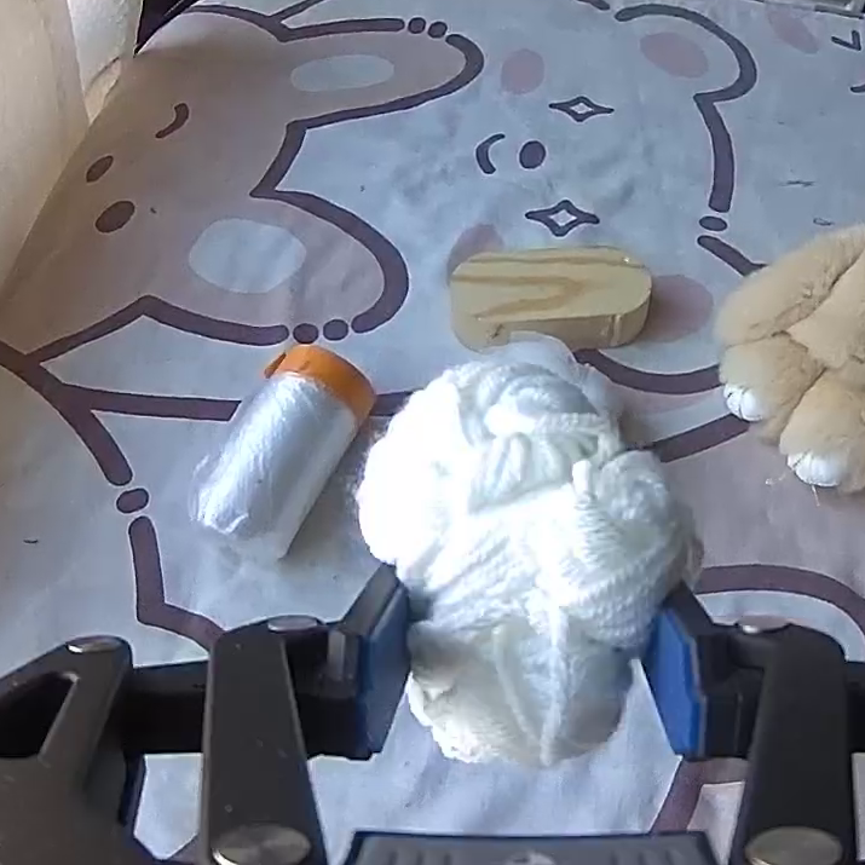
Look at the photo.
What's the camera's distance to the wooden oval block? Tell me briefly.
Relative to the camera, the wooden oval block sits at a depth of 41 cm.
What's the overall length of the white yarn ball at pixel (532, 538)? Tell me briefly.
Along its longest axis, the white yarn ball at pixel (532, 538) measures 7 cm.
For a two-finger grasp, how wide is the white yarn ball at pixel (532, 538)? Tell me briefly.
The physical width of the white yarn ball at pixel (532, 538) comes out to 4 cm.
